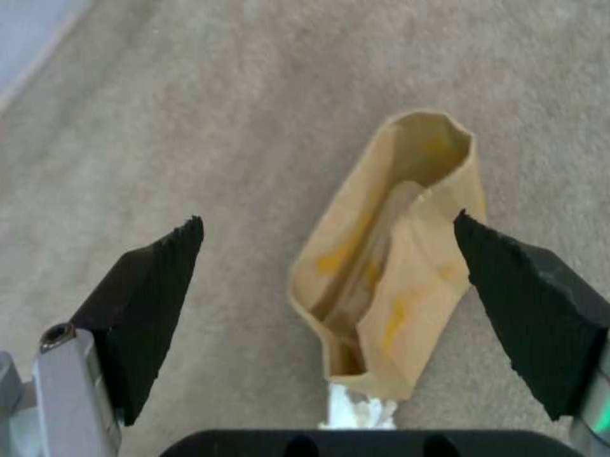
### How much distance lies between the spot at (181, 160) and the bag located at (388, 267), point to point? Give it in centimeters. No need to be exact. Answer in a sentence.
distance from the spot at (181, 160) to the bag located at (388, 267) is roughly 27 centimetres

### I'd like the distance from the camera to the bag located at (388, 267). Give it in centimeters. No need to be exact. Answer in a sentence.
The photo places the bag located at (388, 267) at a depth of 24 centimetres.

### Work out how far the spot at (504, 87) is from the camera's viewpoint. Give it in centimeters. No need to be exact. Answer in a sentence.
The z-distance from the camera to the spot at (504, 87) is 30 centimetres.

